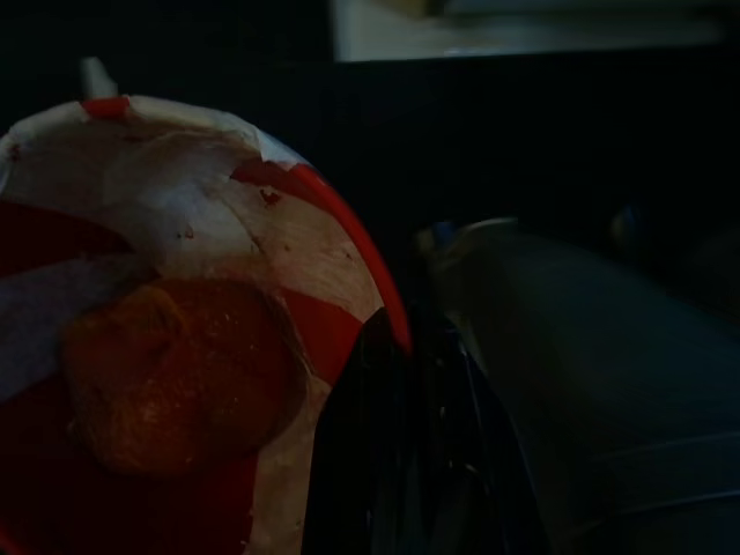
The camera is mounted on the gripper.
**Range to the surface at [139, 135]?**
9.3 cm.

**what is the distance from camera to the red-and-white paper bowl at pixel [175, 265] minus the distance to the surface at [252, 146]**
5.7 cm.

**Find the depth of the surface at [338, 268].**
12.6 cm.

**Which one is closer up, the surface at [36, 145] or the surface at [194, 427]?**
The surface at [36, 145].

